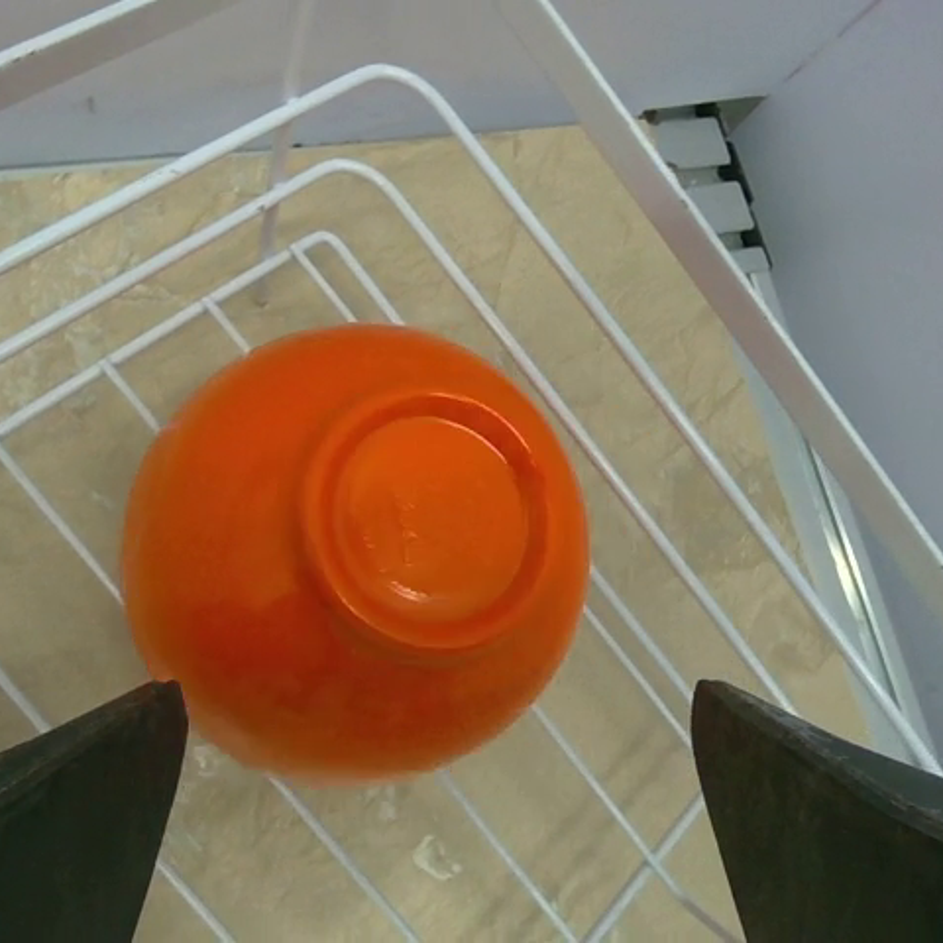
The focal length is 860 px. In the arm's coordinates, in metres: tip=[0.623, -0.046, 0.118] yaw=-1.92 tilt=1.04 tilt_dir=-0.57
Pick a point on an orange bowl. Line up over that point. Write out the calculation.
Orange bowl: pixel (358, 568)
Going straight down, the gripper lands at: (422, 693)
Offset right in the image ≈ -0.016 m
Offset up in the image ≈ 0.020 m
Image right, in the arm's axes = (cos(yaw), sin(yaw)) = (cos(-1.92), sin(-1.92)) = (-0.342, -0.940)
Image up, in the arm's axes = (-sin(yaw), cos(yaw)) = (0.940, -0.342)
Move = offset right × image right + offset up × image up = -0.016 × (-0.342, -0.940) + 0.020 × (0.940, -0.342) = (0.024, 0.008) m
Target = tip + move = (0.623, -0.046) + (0.024, 0.008) = (0.647, -0.038) m
Length of the move = √(0.024² + 0.008²) = 0.025 m
Already lined up (within 0.02 m)? 0.025 ≥ 0.02, so no
